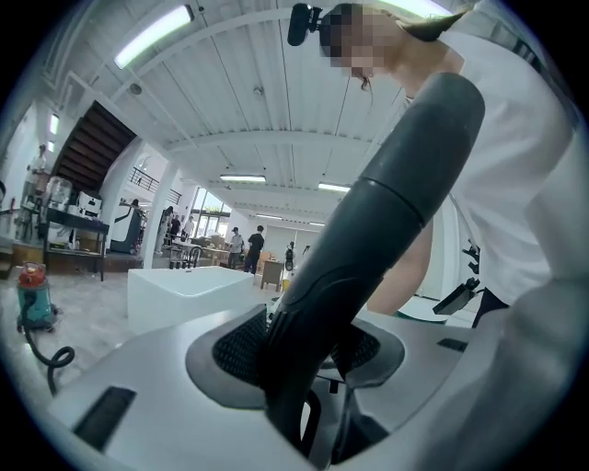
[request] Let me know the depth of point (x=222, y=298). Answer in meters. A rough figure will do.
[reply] Its depth is about 1.14 meters.
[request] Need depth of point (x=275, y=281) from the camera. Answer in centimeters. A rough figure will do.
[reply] Roughly 343 centimeters.
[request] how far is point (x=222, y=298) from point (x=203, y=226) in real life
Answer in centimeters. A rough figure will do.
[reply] That's roughly 458 centimeters.
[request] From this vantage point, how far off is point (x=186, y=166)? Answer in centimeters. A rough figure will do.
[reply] Its depth is about 285 centimeters.
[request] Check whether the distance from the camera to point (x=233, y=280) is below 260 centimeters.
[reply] Yes
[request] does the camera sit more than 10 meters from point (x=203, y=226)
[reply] No
